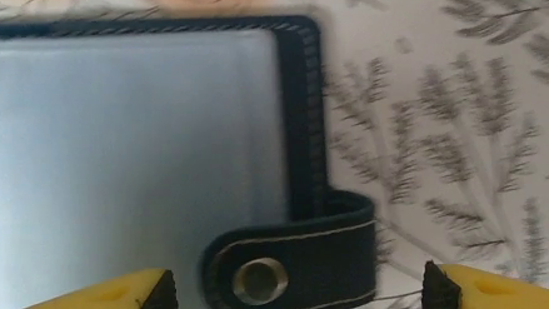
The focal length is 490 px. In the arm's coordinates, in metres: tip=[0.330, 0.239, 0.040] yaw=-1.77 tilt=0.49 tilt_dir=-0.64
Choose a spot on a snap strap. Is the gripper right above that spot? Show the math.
Snap strap: pixel (304, 269)
Spot straight below the gripper: (285, 265)
Gap right in the picture ~ 0.004 m
Gap up in the picture ~ -0.001 m
Picture right, in the arm's axes = (cos(yaw), sin(yaw)) = (cos(-1.77), sin(-1.77)) = (-0.198, -0.980)
Picture up, in the arm's axes = (-sin(yaw), cos(yaw)) = (0.980, -0.198)
Move = gap right * picture right + gap up * picture up = 0.004 * (-0.198, -0.980) + (-0.001) * (0.980, -0.198) = (-0.002, -0.004) m
Target = tip + move = (0.330, 0.239) + (-0.002, -0.004) = (0.328, 0.235) m
Distance to move = sqrt((-0.002)**2 + (-0.004)**2) = 0.004 m
Lined up (within 0.02 m)? 0.004 < 0.02, so yes
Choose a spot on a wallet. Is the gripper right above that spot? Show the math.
Wallet: pixel (70, 154)
Spot straight below the gripper: (285, 265)
Gap right in the picture ~ -0.046 m
Gap up in the picture ~ 0.024 m
Picture right, in the arm's axes = (cos(yaw), sin(yaw)) = (cos(-1.77), sin(-1.77)) = (-0.198, -0.980)
Picture up, in the arm's axes = (-sin(yaw), cos(yaw)) = (0.980, -0.198)
Move = gap right * picture right + gap up * picture up = -0.046 * (-0.198, -0.980) + 0.024 * (0.980, -0.198) = (0.033, 0.040) m
Target = tip + move = (0.330, 0.239) + (0.033, 0.040) = (0.363, 0.279) m
Distance to move = sqrt(0.033**2 + 0.040**2) = 0.052 m
Lined up (within 0.02 m)? 0.052 >= 0.02, so no
